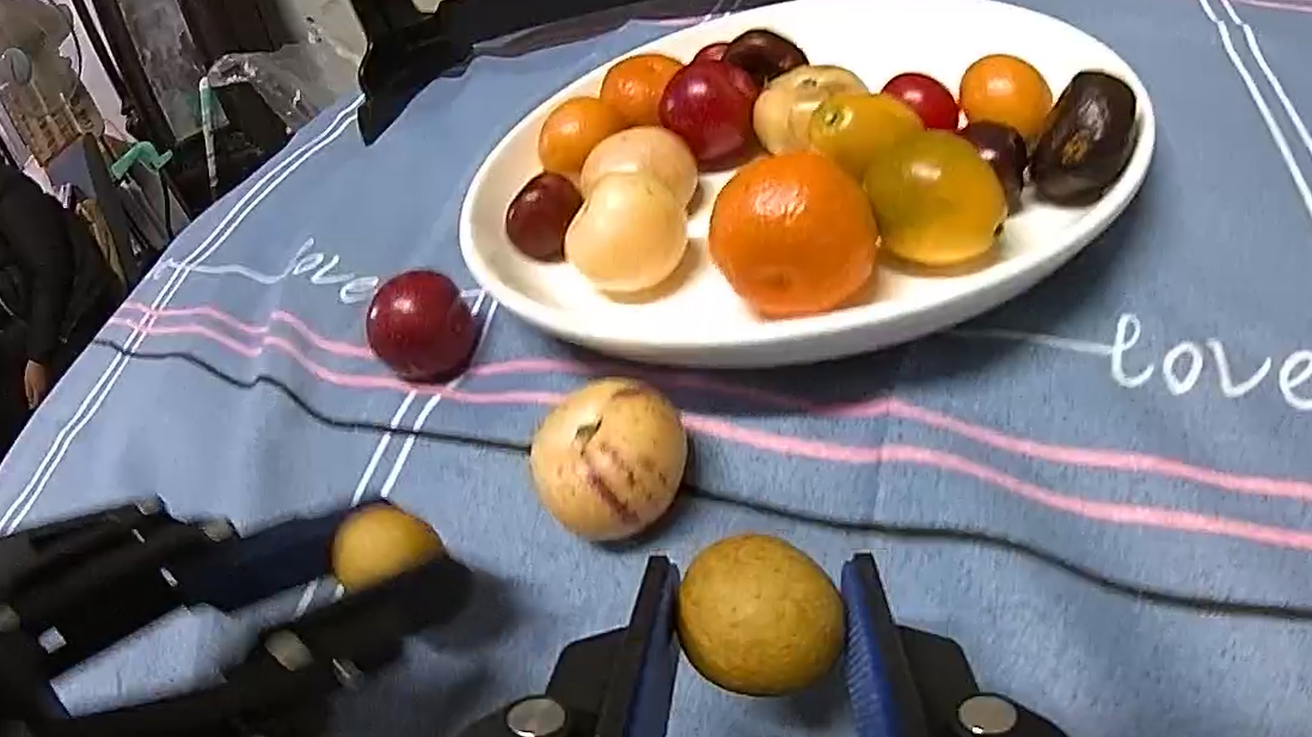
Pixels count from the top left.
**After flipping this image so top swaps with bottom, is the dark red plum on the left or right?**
left

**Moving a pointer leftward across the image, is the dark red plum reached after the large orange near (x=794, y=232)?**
yes

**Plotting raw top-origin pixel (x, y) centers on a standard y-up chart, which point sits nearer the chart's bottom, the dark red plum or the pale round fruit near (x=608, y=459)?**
the dark red plum

